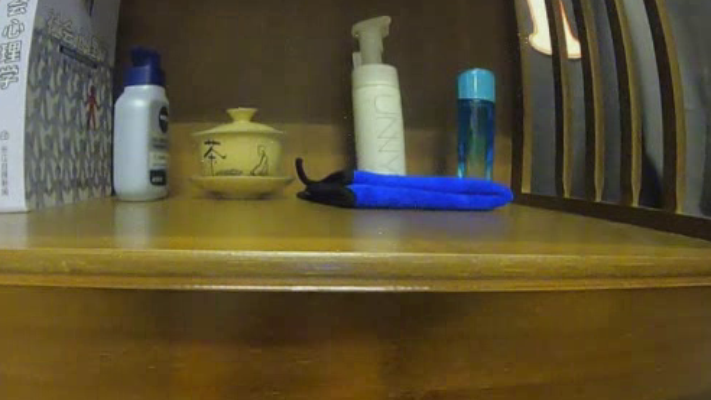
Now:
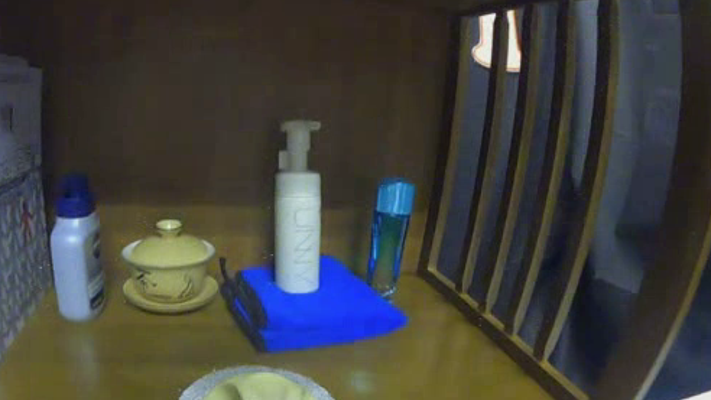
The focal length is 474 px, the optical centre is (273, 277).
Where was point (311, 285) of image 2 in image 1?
[397, 172]
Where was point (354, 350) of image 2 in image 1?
[453, 218]
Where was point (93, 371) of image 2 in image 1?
[140, 211]
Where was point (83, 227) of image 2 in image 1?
[150, 94]
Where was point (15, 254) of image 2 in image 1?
[75, 126]
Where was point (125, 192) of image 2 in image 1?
[197, 115]
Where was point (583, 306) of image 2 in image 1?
hidden
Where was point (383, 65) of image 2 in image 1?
out of view
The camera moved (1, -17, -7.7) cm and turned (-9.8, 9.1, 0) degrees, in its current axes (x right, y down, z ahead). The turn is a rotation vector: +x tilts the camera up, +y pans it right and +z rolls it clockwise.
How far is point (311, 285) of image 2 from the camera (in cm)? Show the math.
In image 1: (397, 172)
Lens distortion: too large to triangulate
Depth by eye ≈ 45.1 cm
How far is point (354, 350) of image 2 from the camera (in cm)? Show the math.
In image 1: (453, 218)
Lens distortion: too large to triangulate
Depth by eye ≈ 38.1 cm
